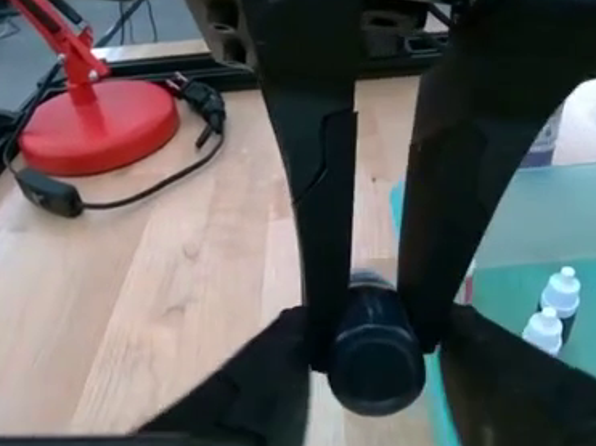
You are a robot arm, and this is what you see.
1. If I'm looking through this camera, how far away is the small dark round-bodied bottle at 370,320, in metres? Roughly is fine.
I'd estimate 0.10 m.
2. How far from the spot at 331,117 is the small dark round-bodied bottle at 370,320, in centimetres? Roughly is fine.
Best guess: 4 cm.
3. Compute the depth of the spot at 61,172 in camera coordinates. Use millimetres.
Depth: 458 mm.
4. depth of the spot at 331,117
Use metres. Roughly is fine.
It's 0.10 m away.
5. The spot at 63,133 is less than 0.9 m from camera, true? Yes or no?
Yes
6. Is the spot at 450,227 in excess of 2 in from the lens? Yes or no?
Yes
